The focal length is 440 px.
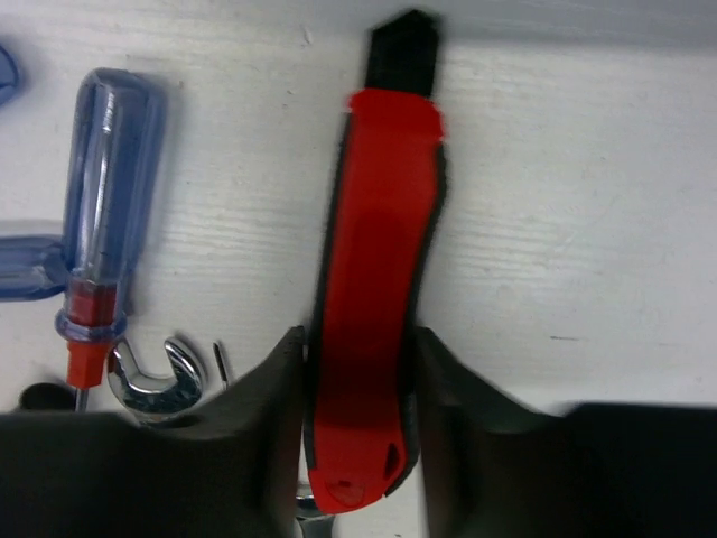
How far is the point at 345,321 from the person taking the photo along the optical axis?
125 millimetres

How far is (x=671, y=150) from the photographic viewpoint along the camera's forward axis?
124 mm

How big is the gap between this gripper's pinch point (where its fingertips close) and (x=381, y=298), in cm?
3.0

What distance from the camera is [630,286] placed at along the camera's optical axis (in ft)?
0.46

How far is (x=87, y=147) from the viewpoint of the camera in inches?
4.70

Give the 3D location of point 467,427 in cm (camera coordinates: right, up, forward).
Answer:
(1.6, -2.4, 6.9)

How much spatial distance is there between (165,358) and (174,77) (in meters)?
0.10

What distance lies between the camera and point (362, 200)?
11.5cm

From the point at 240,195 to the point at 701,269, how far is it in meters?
0.14

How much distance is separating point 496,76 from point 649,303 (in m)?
0.09

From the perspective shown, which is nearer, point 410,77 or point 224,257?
point 410,77

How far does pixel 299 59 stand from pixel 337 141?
0.94 inches

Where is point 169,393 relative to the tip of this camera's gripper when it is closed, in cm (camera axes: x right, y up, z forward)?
(-6.9, -2.1, 1.2)

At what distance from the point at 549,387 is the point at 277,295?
101mm

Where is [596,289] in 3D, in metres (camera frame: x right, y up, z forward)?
(0.075, -0.006, 0.141)

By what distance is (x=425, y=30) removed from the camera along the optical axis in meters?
0.11

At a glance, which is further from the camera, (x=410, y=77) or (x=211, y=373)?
(x=211, y=373)

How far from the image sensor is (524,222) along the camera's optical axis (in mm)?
134

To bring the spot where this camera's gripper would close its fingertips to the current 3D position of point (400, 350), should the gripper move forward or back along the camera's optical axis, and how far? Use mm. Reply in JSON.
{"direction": "back", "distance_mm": 19}

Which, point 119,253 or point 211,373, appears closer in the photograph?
point 119,253

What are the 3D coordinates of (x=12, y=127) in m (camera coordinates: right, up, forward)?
(-0.104, 0.043, 0.130)

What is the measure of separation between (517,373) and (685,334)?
0.184ft

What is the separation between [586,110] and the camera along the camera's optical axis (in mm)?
121

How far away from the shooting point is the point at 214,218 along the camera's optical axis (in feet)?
0.45

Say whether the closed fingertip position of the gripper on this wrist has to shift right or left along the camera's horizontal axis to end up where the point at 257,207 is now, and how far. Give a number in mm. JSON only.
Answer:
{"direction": "left", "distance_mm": 31}
